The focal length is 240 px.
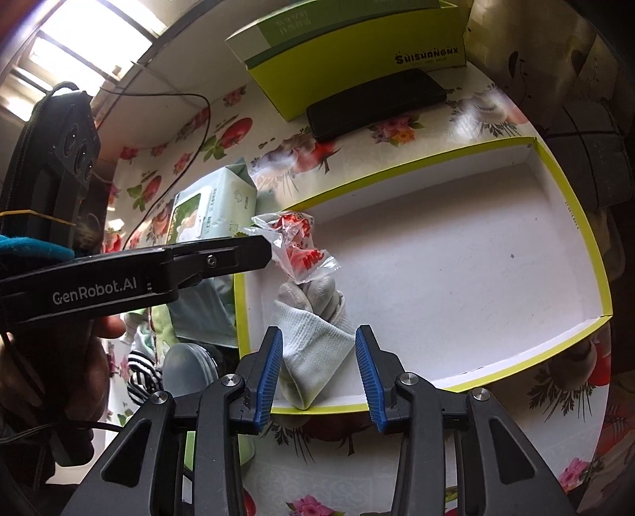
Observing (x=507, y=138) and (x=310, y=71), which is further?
(x=310, y=71)

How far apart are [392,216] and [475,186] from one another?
0.254 ft

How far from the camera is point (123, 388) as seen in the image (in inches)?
12.32

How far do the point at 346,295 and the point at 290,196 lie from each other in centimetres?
12.0

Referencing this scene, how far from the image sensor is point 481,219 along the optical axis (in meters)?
0.153

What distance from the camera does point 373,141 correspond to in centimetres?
21.7

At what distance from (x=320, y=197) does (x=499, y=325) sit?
0.164 m

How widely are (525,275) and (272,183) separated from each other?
0.258 metres

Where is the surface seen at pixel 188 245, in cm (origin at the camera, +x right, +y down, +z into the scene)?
(-5.4, -1.0, 9.2)

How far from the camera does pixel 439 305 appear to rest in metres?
0.154

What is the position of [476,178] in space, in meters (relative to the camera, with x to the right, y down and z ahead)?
(0.132, -0.075, 0.161)

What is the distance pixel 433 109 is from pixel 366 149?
0.095 meters

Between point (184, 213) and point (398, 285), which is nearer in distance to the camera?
point (398, 285)

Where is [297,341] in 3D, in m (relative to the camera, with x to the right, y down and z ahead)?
(-0.012, 0.043, 0.142)

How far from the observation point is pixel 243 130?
0.323m

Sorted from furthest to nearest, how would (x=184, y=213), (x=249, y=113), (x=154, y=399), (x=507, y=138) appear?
(x=249, y=113) > (x=184, y=213) > (x=507, y=138) > (x=154, y=399)

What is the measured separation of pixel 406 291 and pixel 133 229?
52.8 centimetres

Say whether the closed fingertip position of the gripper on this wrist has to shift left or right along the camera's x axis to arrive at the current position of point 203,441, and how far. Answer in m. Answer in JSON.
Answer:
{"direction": "left", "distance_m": 0.032}

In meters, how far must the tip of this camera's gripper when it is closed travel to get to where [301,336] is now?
0.018

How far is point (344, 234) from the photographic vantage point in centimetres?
20.0

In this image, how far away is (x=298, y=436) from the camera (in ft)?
0.566

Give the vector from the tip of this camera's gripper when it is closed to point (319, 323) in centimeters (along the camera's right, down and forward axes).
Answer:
(0.0, -0.4, 1.8)

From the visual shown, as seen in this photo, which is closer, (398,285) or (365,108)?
(398,285)

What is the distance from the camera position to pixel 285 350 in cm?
13.9

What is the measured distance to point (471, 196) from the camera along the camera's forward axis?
0.160 metres

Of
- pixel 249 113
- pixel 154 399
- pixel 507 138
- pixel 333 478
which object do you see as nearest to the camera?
pixel 154 399

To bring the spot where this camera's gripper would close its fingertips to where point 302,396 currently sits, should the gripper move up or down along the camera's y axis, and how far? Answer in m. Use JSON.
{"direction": "down", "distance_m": 0.045}
